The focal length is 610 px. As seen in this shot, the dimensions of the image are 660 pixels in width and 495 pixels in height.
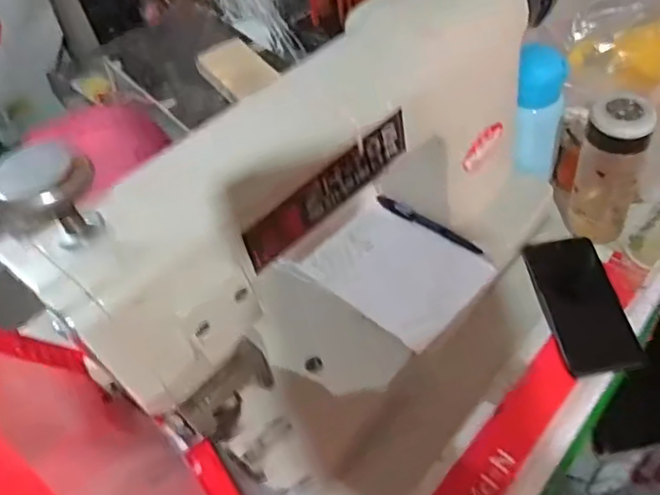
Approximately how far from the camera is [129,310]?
1.235ft

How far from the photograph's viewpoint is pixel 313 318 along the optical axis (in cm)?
60.3

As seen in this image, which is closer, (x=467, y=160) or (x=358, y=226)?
(x=467, y=160)

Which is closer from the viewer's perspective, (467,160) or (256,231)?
(256,231)

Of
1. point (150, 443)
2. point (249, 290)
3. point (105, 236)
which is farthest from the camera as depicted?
point (150, 443)

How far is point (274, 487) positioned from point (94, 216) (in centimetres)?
26.5

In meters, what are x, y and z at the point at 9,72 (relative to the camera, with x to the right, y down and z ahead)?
(-0.762, -0.425, 1.595)

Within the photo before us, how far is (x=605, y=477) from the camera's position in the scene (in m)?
1.084

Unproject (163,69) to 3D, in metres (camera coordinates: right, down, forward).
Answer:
(-0.381, -0.416, 1.493)

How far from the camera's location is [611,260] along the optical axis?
0.639 meters

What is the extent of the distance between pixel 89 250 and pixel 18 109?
1.493 meters

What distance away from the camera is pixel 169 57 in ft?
4.978

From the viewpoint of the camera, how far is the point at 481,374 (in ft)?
1.911

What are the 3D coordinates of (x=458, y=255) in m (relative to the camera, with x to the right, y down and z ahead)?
(0.134, 0.008, 0.620)

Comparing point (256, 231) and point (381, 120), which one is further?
point (381, 120)

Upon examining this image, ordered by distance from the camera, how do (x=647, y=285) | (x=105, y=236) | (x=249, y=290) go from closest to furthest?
(x=105, y=236), (x=249, y=290), (x=647, y=285)

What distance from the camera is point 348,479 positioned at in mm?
533

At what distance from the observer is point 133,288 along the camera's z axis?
1.226ft

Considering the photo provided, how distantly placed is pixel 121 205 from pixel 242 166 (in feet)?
0.249

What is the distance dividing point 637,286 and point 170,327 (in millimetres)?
472

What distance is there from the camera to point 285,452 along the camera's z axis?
535mm

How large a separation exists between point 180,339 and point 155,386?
38 mm

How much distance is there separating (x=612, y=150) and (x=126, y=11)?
1.394 meters
